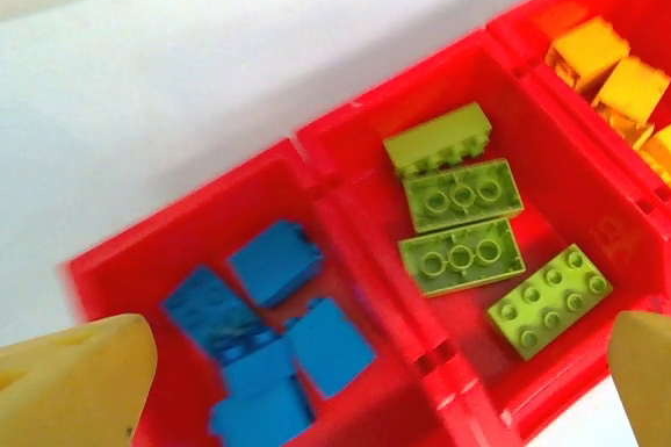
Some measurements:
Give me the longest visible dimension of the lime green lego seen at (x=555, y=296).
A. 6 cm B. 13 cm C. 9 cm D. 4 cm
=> A
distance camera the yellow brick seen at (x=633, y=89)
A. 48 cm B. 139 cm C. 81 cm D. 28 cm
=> D
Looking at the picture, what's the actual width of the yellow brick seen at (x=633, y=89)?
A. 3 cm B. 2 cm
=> A
